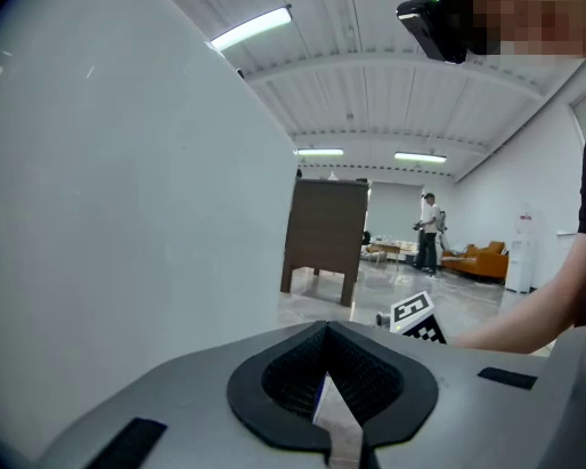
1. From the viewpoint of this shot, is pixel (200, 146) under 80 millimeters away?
no
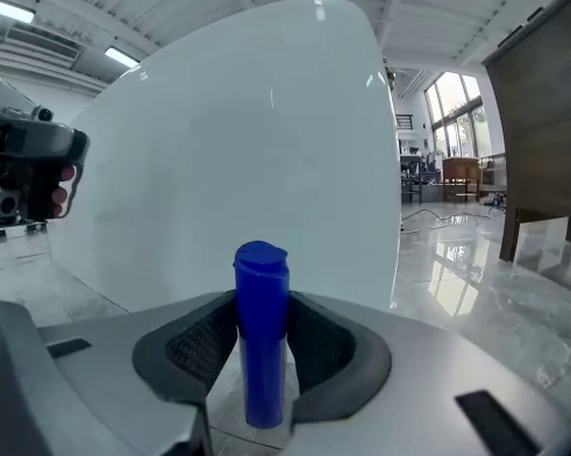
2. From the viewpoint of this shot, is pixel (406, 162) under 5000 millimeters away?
yes
